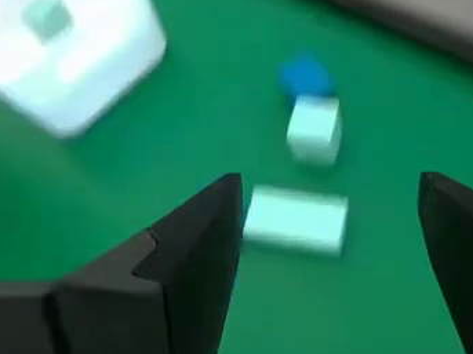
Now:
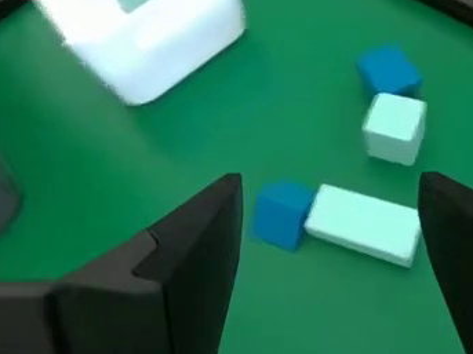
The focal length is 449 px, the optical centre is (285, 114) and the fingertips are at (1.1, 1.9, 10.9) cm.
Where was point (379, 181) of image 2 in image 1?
[307, 181]
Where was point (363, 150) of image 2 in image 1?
[289, 154]
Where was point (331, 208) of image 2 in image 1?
[265, 212]
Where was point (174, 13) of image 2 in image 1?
[95, 39]
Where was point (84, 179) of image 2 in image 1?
[19, 217]
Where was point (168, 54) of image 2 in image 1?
[94, 81]
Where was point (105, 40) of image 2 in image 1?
[26, 75]
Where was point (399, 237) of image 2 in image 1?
[328, 231]
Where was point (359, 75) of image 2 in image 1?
[278, 81]
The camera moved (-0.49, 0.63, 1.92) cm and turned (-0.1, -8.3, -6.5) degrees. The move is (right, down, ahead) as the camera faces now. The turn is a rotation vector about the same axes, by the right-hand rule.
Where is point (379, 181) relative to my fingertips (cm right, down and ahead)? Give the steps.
Match in image 1: (307, 181)
Lens distortion: small
Corrected for the turn = (307, 181) rotated by (0.1, 8.3, 6.5) degrees = (365, 187)
Disparity in x = 365 − 379 = -14 px
Pixels from centre = 365 − 285 = 80 px
Depth = (focal length × move right − pixels from centre × move ahead) ÷ disparity = (449 × (-0.49) − 80 × 1.92) ÷ (-14) = (-220.01 − 153.6) ÷ (-14) = -373.61 ÷ (-14) = 26.7 cm
Right of the camera = (x − centre x) × depth ÷ focal length = (379 − 285) × 26.7 ÷ 449 = 5.6 cm
Down from the camera = (y − centre y) × depth ÷ focal length = (181 − 114) × 26.7 ÷ 449 = 4.0 cm
Offset = (right, down, depth) − fingertips = (5.6, 4.0, 26.7) − (1.1, 1.9, 10.9) = (4.5, 2.1, 15.8) cm
Between the fingers? no
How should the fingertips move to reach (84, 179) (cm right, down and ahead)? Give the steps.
Match in image 1: (19, 217)
Lens distortion: small
Corrected for the turn = (19, 217) rotated by (0.1, 8.3, 6.5) degrees = (92, 184)
Disparity in x = 92 − 84 = 8 px, too small to triangulate
Estimated depth ≈ 32.3 cm
Right of the camera = (x − centre x) × depth ÷ focal length = (84 − 285) × 32.3 ÷ 449 = -14.5 cm
Down from the camera = (y − centre y) × depth ÷ focal length = (179 − 114) × 32.3 ÷ 449 = 4.7 cm
Offset = (right, down, depth) − fingertips = (-14.5, 4.7, 32.3) − (1.1, 1.9, 10.9) = (-15.6, 2.8, 21.4) cm
Between the fingers? no
